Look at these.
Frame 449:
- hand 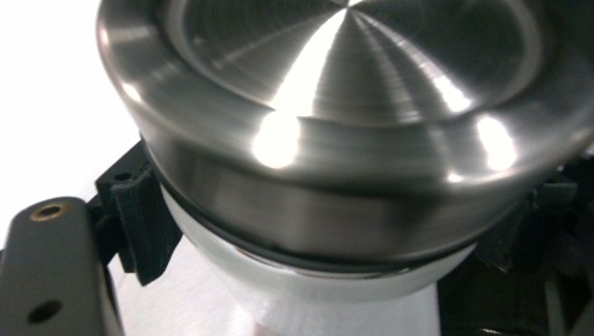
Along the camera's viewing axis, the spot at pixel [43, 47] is 30.6 centimetres out.
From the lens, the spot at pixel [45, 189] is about 21.6 centimetres away.
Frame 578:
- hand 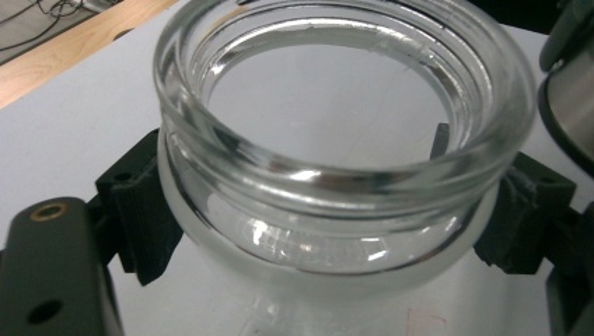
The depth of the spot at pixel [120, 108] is 28.9 centimetres.
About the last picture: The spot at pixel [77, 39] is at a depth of 37.8 centimetres.
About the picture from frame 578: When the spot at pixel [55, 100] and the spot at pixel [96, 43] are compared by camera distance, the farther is the spot at pixel [96, 43].
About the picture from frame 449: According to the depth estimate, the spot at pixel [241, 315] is 18.6 centimetres from the camera.
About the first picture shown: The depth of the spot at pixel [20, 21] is 32.8 centimetres.
